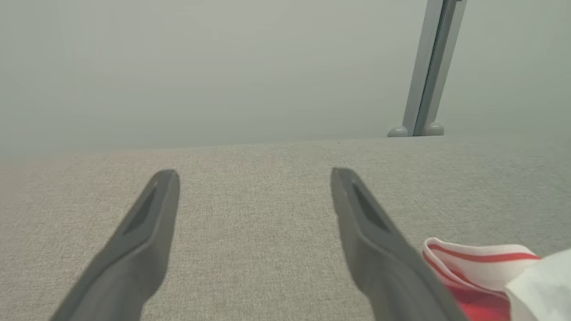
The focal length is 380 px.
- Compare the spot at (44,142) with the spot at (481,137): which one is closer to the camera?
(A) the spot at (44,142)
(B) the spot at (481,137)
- (B)
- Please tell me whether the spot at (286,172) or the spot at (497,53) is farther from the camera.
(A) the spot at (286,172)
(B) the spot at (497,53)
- (B)
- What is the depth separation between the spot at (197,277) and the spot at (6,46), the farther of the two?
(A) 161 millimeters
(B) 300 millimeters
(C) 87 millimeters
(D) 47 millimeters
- (B)
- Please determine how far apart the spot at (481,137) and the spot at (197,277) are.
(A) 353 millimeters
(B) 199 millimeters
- (A)
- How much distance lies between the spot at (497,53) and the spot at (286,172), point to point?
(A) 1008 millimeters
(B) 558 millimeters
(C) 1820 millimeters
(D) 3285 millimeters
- (B)
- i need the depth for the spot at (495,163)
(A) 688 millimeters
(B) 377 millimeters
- (B)
